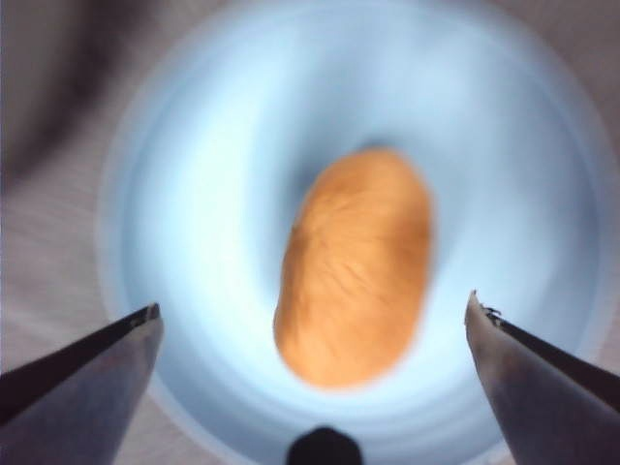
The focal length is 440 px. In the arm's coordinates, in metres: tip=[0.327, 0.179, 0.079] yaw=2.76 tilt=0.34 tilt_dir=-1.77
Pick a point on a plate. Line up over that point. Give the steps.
Plate: pixel (204, 194)
Spot straight below the gripper: (318, 309)
Offset right in the picture ≈ -0.053 m
Offset up in the picture ≈ 0.039 m
Picture right, in the arm's axes = (cos(yaw), sin(yaw)) = (cos(2.76), sin(2.76)) = (-0.928, 0.372)
Picture up, in the arm's axes = (-sin(yaw), cos(yaw)) = (-0.372, -0.928)
Move = offset right × picture right + offset up × picture up = -0.053 × (-0.928, 0.372) + 0.039 × (-0.372, -0.928) = (0.035, -0.056) m
Target = tip + move = (0.327, 0.179) + (0.035, -0.056) = (0.362, 0.123) m
Length of the move = √(0.035² + (-0.056)²) = 0.066 m
Already lined up (within 0.02 m)? 0.066 ≥ 0.02, so no
